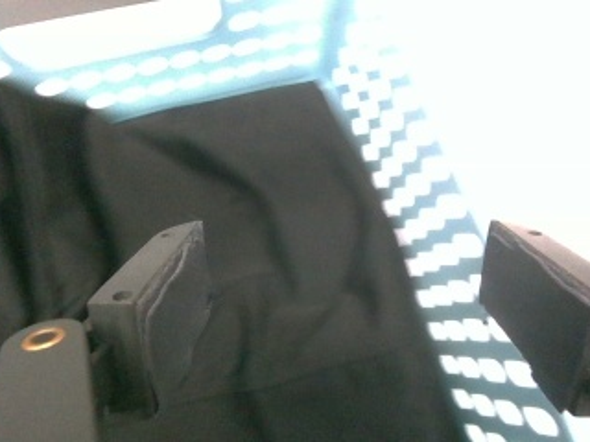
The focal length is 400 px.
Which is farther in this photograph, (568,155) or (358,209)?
(568,155)

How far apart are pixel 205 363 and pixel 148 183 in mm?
93

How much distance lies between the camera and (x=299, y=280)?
199 millimetres

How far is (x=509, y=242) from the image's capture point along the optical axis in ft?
0.290

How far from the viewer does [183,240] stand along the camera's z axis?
9.2 cm

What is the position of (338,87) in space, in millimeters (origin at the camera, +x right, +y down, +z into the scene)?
(23, -71, 212)

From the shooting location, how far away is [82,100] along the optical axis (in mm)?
191

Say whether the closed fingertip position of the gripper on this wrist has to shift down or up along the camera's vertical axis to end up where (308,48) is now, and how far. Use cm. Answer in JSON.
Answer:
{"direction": "up", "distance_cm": 9.6}

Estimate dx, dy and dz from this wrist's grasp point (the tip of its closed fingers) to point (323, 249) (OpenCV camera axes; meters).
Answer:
(0.002, 0.007, 0.091)

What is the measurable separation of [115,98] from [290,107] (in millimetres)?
89

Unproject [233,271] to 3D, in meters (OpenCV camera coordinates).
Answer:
(-0.030, 0.025, 0.198)

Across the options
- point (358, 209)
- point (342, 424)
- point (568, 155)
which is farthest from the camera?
point (568, 155)

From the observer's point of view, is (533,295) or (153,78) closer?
(533,295)

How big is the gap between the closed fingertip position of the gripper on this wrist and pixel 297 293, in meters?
0.090

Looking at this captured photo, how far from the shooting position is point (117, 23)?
161mm

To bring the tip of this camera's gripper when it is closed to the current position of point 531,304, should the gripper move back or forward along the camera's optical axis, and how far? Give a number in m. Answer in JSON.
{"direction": "back", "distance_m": 0.032}

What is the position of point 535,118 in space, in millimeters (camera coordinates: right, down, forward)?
(146, -62, 237)

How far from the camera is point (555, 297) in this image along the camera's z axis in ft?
0.242

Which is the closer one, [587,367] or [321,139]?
[587,367]

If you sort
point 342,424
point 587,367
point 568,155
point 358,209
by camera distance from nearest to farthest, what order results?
point 587,367 → point 342,424 → point 358,209 → point 568,155

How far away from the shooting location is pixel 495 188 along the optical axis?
0.733ft

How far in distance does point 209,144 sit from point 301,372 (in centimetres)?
12.4

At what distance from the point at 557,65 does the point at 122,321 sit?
0.954 ft

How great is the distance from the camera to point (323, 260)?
203mm

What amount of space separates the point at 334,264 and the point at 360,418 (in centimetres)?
7.3

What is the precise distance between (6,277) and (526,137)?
28.0 cm

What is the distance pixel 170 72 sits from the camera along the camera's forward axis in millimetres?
193
